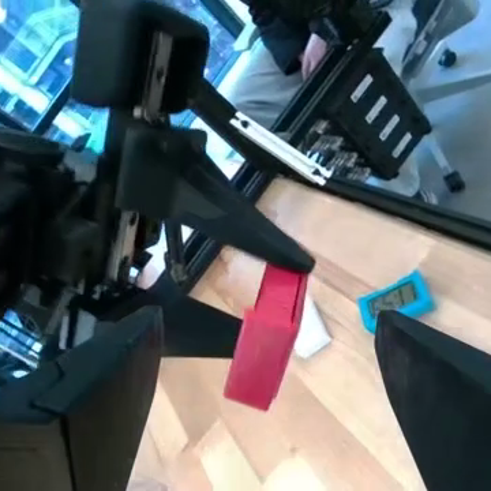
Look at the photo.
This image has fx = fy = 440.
Tell me the sideways distance I'd have to cover to line up with the red block. (in mm) Roughly is fine.
Right by 4 millimetres
How far in the gripper's pointing direction does the red block lie beyond the fingertips, in mm? Roughly is fine.
24 millimetres
